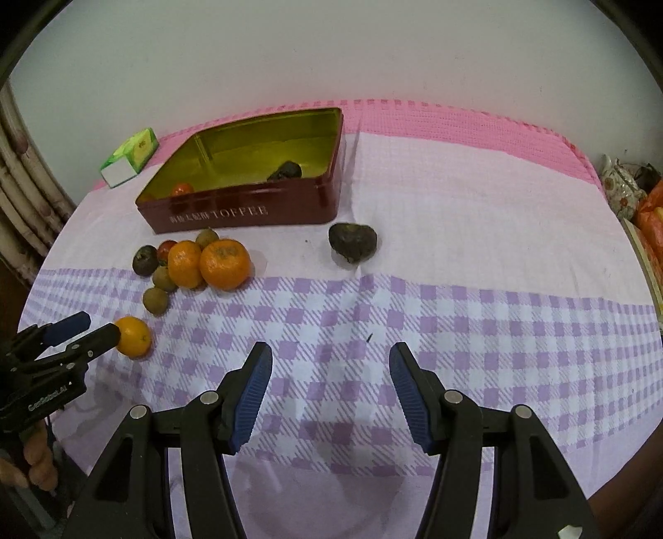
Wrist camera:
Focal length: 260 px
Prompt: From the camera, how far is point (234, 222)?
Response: The depth is 23.6 centimetres.

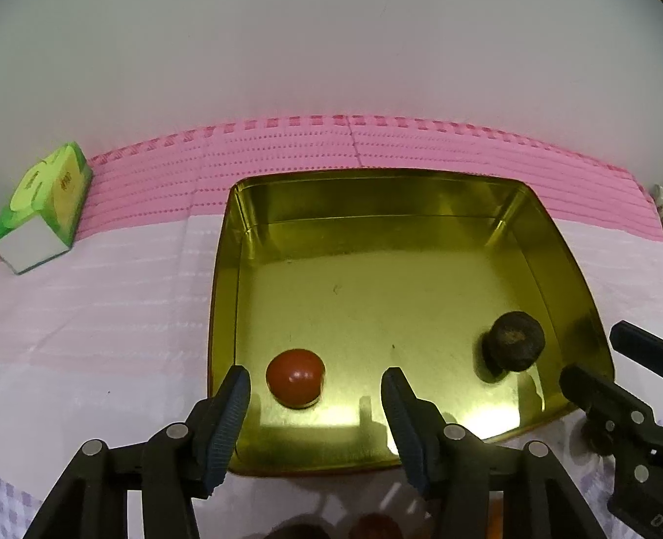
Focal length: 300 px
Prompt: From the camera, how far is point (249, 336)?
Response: The depth is 18.0 centimetres.

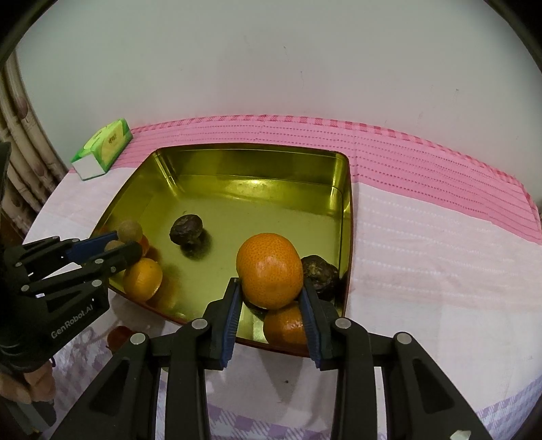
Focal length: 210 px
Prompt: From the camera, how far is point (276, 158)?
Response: The depth is 21.4 centimetres.

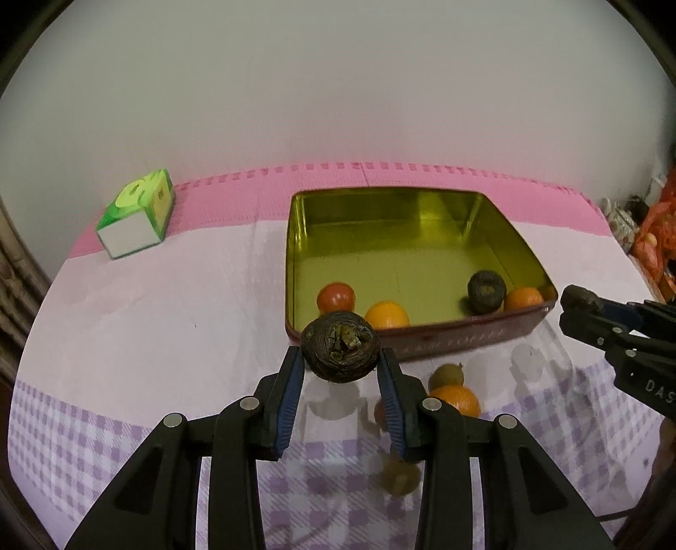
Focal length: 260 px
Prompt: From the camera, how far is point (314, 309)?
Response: The depth is 22.5 centimetres.

